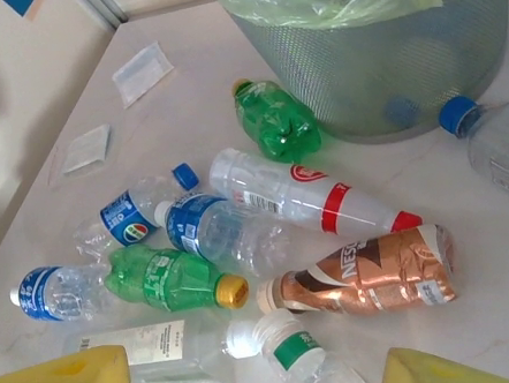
Prompt: The arm must reach the yellow cap seen at (x=233, y=288), starting from the blue-capped bottle seen at (x=126, y=222); which direction across the image is that, left or right?
A. left B. right
Response: B

Prompt: Which is horizontally closer to the left edge of the image, the yellow cap seen at (x=233, y=288) or the blue-capped bottle seen at (x=126, y=222)?
A. the blue-capped bottle B. the yellow cap
Response: A

